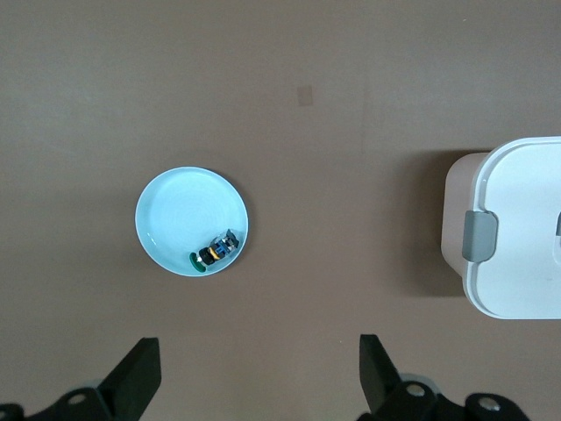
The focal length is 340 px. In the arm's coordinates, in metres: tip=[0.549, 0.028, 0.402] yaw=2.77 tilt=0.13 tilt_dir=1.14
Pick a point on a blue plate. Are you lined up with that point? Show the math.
Blue plate: at (188, 205)
Spot straight below the gripper: (278, 198)
Gap right in the picture ~ -0.150 m
Gap up in the picture ~ -0.009 m
Picture right, in the arm's axes = (cos(yaw), sin(yaw)) = (cos(2.77), sin(2.77)) = (-0.932, 0.363)
Picture up, in the arm's axes = (-sin(yaw), cos(yaw)) = (-0.363, -0.932)
Move = gap right * picture right + gap up * picture up = -0.150 * (-0.932, 0.363) + (-0.009) * (-0.363, -0.932) = (0.143, -0.046) m
Goal = tip + move = (0.549, 0.028) + (0.143, -0.046) = (0.692, -0.018) m
Length of the move = sqrt(0.143**2 + (-0.046)**2) = 0.150 m
Lined up (within 0.02 m)? 0.150 >= 0.02, so no
